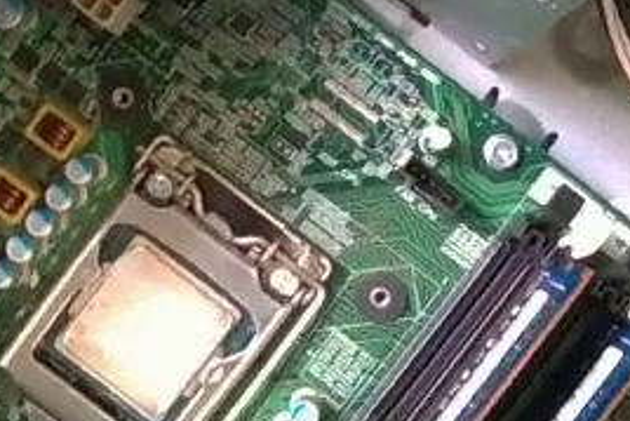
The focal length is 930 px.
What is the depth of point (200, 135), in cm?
21.5
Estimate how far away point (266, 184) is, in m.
0.215
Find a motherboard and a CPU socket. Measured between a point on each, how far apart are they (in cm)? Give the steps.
Motherboard: at (88, 245), depth ~ 21.1 cm
CPU socket: at (191, 292), depth ~ 21.0 cm
Offset across the image ~ 2.6 cm
Depth offset = 21.1 - 21.0 = 0.1 cm
Distance = sqrt(offset across the image**2 + depth offset**2) = sqrt(2.6**2 + 0.1**2) = 2.6 cm
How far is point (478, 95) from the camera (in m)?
0.225
